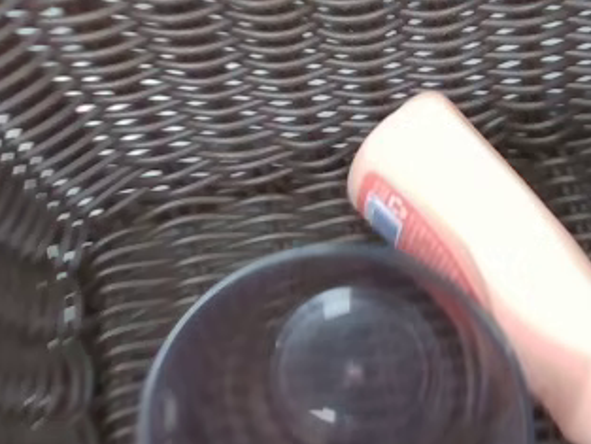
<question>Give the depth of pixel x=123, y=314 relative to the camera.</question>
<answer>Pixel x=123, y=314 lies at roughly 37.0 centimetres from the camera.</answer>
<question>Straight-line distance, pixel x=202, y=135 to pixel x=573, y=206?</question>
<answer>Taking depth into account, pixel x=202, y=135 and pixel x=573, y=206 are 12.5 centimetres apart.</answer>
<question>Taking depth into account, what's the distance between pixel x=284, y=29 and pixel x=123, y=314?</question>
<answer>The distance separating pixel x=284, y=29 and pixel x=123, y=314 is roughly 10.5 centimetres.</answer>
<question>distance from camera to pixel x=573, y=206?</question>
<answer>In this image, the depth of pixel x=573, y=206 is roughly 37.9 centimetres.</answer>
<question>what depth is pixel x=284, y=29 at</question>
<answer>Pixel x=284, y=29 appears at a camera distance of 33.5 centimetres.</answer>
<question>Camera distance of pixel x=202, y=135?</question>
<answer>Seen from the camera, pixel x=202, y=135 lies at a depth of 36.9 centimetres.</answer>
